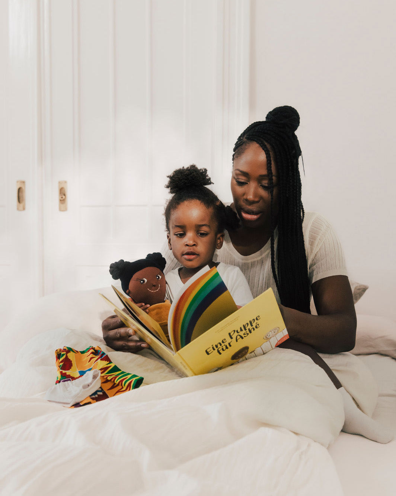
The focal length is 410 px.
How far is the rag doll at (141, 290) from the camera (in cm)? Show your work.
Opposite edges: (109, 267), (169, 339)
Real size ≈ 23.5 cm
Apparent size = √((169 − 109)² + (339 − 267)²) = 94 px
Distance = focal length × real size / apparent size = 410 × 23.5 / 94 = 102.5 cm
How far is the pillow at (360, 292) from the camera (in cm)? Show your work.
Opposite edges: (354, 281), (355, 304)
Real size ≈ 6.3 cm
Apparent size = √((355 − 354)² + (304 − 281)²) = 23 px
Distance = focal length × real size / apparent size = 410 × 6.3 / 23 = 112.3 cm
